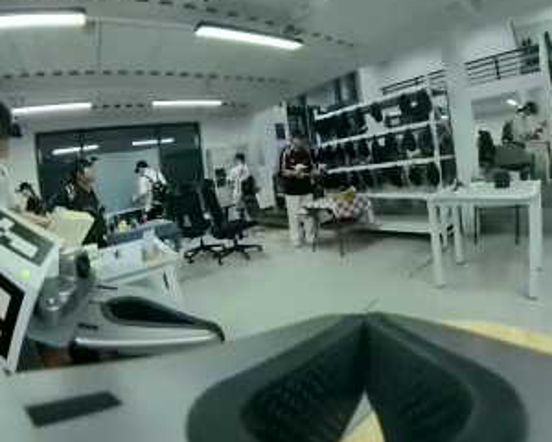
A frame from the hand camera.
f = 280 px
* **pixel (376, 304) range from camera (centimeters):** 210.0
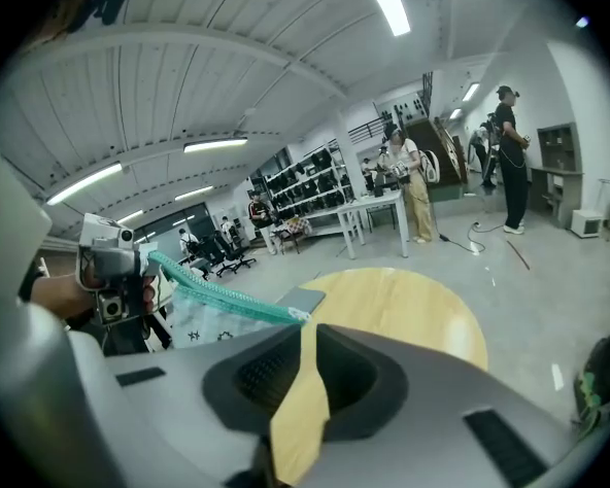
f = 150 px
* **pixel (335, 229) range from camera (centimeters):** 344.0
